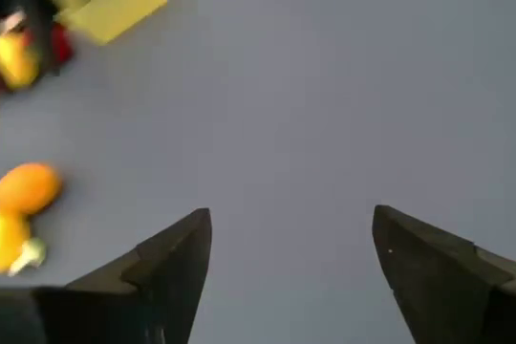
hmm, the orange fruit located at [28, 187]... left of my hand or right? left
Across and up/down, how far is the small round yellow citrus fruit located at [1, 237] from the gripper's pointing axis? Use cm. 30.5 centimetres to the left / 13.9 centimetres down
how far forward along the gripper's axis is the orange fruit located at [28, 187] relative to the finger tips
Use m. 0.240 metres
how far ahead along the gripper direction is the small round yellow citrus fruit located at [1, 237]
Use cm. 20.7 centimetres
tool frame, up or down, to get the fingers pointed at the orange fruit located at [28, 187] down
